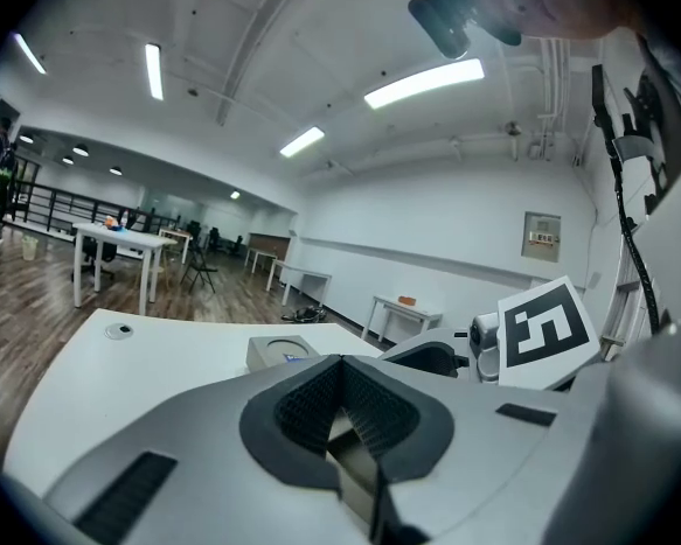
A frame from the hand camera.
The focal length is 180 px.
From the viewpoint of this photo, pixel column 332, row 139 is 284 centimeters away.
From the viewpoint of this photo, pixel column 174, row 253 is 363 centimeters away.
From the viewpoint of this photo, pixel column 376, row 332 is 274 centimeters away.
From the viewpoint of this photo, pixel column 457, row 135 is 180 centimeters away.
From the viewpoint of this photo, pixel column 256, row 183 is 363 centimeters away.
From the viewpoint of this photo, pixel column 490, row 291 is 177 centimeters away.
